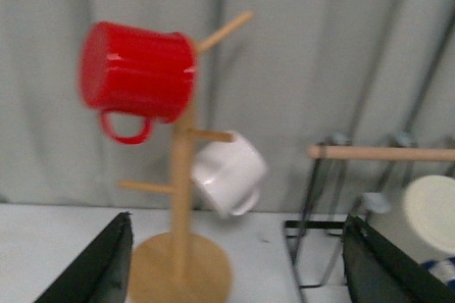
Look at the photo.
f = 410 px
**What's the approach-axis offset to the cup at pixel <230, 169> from the fingertips? Answer in centimeters. Digits only.**
24.9

**By how much, and which way, is the cup at pixel <230, 169> off to the side of the gripper? Answer in centimeters. Digits only. Positive means right.**
+2.8

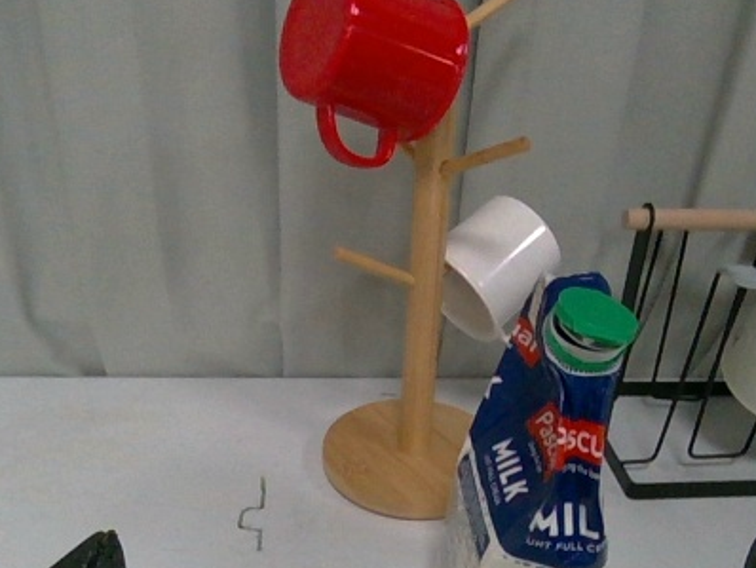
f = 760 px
**What's the approach-axis offset to the cup at pixel <375, 50> from the fingertips? Answer in centimeters. Digits only.**
29.5

